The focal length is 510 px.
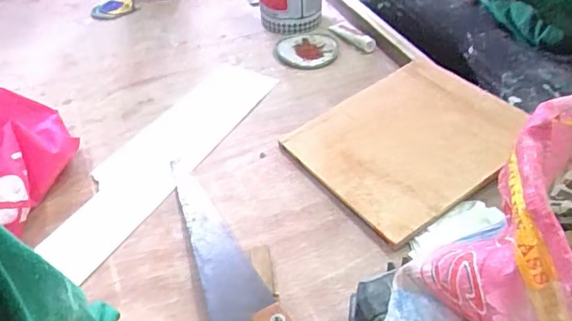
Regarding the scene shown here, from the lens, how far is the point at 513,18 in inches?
49.26

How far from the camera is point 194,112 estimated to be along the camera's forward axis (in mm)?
1060

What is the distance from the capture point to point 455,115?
38.45 inches

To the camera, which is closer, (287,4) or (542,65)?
(542,65)

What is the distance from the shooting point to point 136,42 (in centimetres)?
134.6

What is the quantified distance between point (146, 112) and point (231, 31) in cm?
38.1

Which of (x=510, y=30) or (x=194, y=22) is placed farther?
(x=194, y=22)

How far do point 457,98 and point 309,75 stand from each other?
0.34 m

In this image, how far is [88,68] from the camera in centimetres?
124.2

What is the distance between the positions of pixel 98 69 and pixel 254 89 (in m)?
0.40

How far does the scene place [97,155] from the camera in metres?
0.99

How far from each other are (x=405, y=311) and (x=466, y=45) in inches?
33.70

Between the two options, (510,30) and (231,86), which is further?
(510,30)

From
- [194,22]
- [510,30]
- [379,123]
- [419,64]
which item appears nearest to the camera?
[379,123]

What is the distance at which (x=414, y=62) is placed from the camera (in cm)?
111.4

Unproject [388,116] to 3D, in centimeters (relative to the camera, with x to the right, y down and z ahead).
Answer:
(19.9, -8.6, 98.4)

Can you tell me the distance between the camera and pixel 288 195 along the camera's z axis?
0.90 meters

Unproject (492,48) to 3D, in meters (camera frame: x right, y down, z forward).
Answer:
(0.477, -0.257, 1.170)

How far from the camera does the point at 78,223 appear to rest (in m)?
0.87

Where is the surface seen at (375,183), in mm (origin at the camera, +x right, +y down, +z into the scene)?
(154, 39, 871)

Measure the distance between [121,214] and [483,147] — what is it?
65.1 centimetres

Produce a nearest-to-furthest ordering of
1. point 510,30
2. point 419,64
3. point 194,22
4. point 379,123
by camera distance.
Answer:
point 379,123 → point 419,64 → point 510,30 → point 194,22

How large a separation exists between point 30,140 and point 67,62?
420mm
